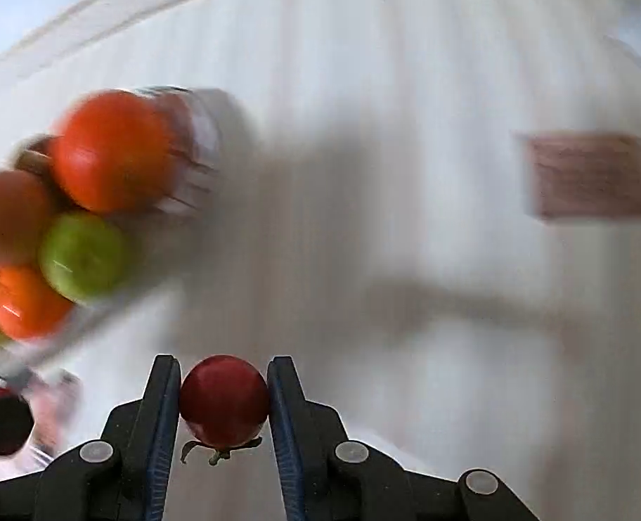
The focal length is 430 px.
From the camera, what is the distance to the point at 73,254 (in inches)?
8.55

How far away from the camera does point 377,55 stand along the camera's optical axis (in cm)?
26.3

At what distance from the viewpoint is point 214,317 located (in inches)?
9.52

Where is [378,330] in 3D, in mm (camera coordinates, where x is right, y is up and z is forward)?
(29, -34, 212)

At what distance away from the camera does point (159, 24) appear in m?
0.357

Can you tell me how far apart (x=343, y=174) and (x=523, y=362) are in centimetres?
14.0

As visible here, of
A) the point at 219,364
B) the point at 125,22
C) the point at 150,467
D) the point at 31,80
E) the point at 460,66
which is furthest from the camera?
the point at 31,80

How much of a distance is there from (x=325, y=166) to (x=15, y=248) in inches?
7.55

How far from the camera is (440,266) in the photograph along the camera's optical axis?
212 mm

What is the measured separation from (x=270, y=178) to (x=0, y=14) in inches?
16.23

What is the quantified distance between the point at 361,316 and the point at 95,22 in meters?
0.414

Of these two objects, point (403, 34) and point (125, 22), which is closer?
point (403, 34)

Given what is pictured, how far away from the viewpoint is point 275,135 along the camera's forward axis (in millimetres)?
268

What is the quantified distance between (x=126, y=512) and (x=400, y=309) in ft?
0.552

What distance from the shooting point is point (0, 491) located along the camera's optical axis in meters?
0.058

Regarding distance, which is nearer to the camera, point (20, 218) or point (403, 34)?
point (20, 218)

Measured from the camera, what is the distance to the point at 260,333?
23.0 cm

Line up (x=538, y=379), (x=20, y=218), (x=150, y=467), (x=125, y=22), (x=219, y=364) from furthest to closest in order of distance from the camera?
1. (x=125, y=22)
2. (x=20, y=218)
3. (x=538, y=379)
4. (x=219, y=364)
5. (x=150, y=467)

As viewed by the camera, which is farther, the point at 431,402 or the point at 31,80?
the point at 31,80

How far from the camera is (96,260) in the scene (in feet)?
0.726

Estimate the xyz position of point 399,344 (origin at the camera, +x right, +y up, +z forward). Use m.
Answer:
(0.039, -0.040, 0.207)

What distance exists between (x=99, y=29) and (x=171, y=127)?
264 millimetres

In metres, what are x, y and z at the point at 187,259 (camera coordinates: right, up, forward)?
(-0.082, 0.000, 0.259)
